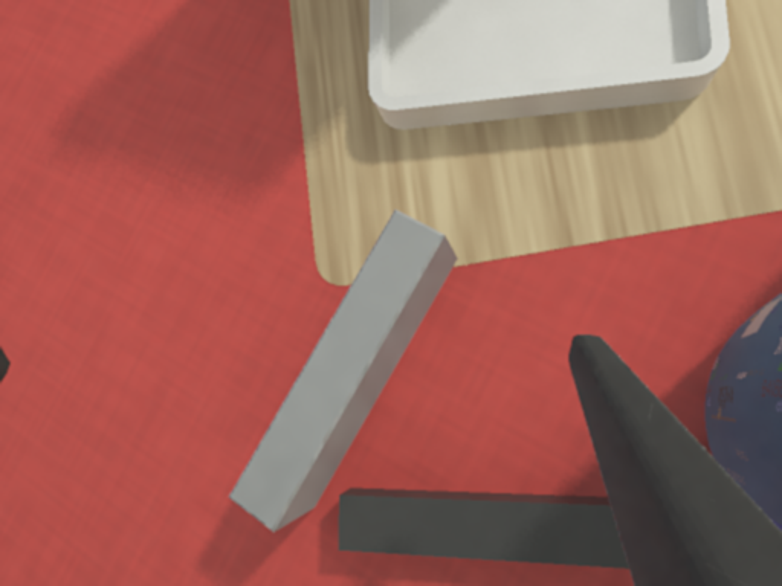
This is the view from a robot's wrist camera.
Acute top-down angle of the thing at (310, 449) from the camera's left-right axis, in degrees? 59 deg.
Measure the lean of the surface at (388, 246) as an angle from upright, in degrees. 90 deg.
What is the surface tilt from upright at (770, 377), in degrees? 4 deg.
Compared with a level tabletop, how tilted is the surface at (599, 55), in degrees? 0 deg.
